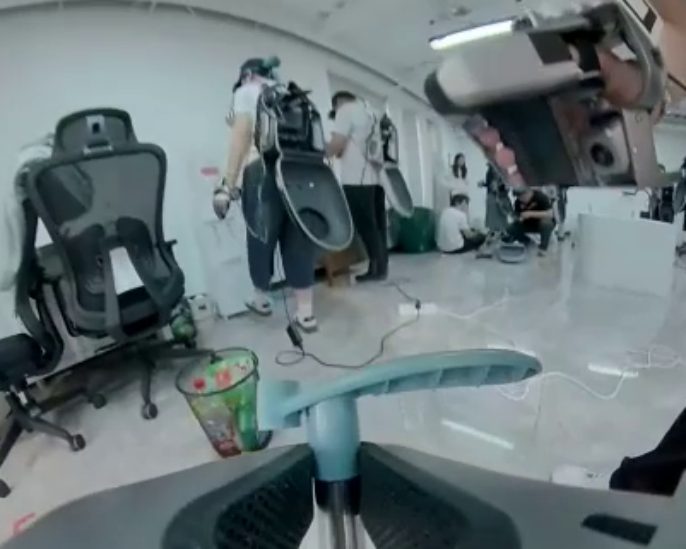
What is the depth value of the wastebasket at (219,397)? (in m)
0.550 meters

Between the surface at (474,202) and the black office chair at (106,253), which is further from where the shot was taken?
the surface at (474,202)

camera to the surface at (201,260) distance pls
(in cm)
202.3 centimeters

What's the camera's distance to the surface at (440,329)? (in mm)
1312 millimeters

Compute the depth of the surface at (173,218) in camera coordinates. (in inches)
74.5 inches

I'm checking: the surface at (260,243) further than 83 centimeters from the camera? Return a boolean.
true

